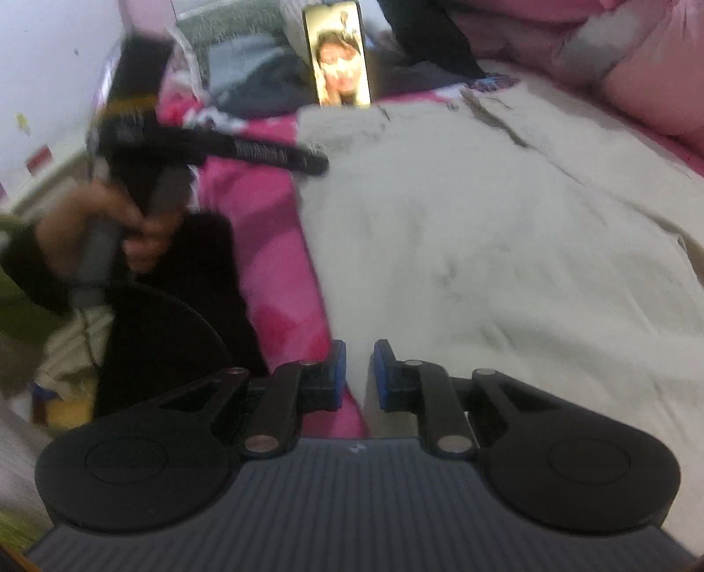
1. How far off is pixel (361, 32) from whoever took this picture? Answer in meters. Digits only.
0.335
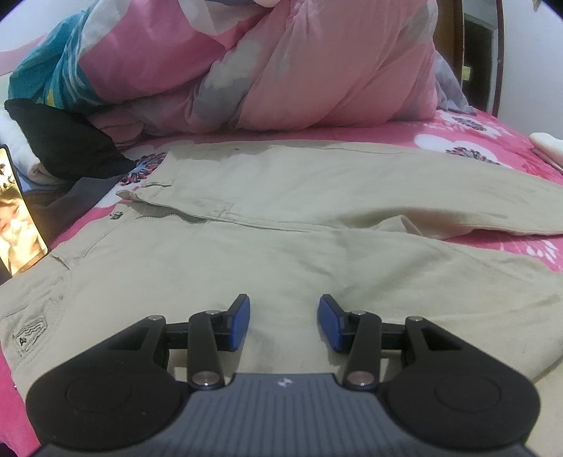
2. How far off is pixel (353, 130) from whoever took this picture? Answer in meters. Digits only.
0.468
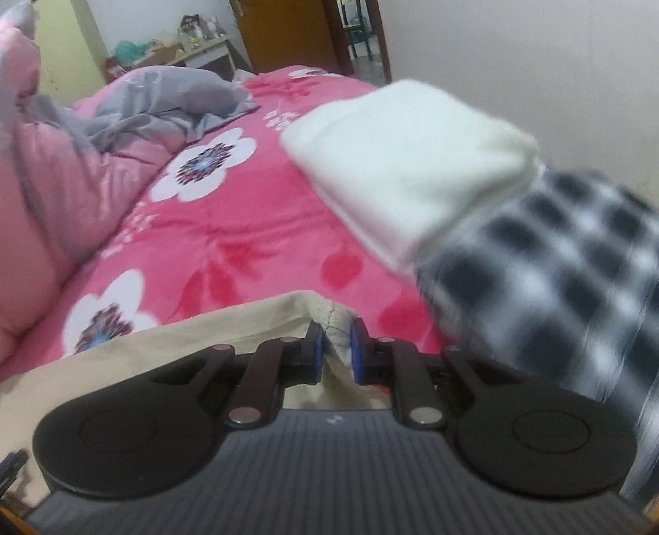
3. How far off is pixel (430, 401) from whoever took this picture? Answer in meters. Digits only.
0.063
